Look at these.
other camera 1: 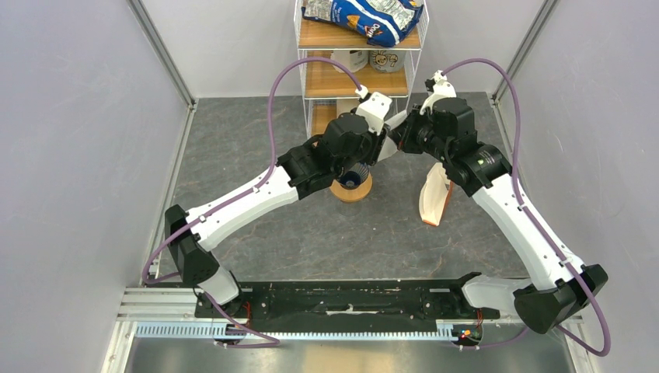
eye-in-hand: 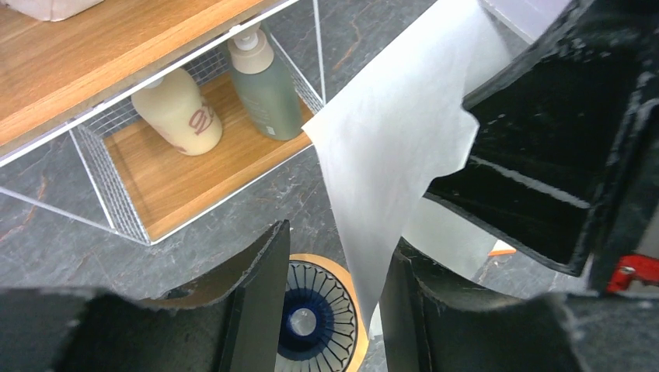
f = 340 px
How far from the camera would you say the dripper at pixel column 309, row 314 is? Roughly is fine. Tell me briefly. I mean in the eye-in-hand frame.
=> About 0.30 meters from the camera.
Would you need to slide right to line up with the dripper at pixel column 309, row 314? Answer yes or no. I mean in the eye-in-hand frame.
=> No.
